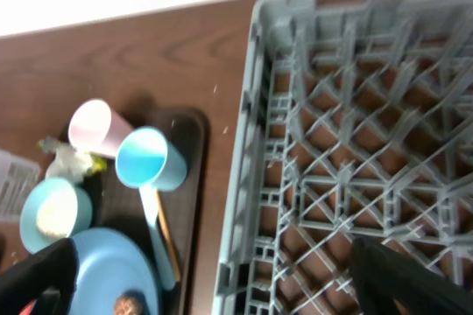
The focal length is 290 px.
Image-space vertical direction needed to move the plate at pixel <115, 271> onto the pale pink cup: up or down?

Up

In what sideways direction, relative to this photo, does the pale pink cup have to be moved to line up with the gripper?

Right

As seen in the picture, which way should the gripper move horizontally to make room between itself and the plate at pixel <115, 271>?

Right

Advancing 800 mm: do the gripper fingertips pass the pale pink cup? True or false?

True

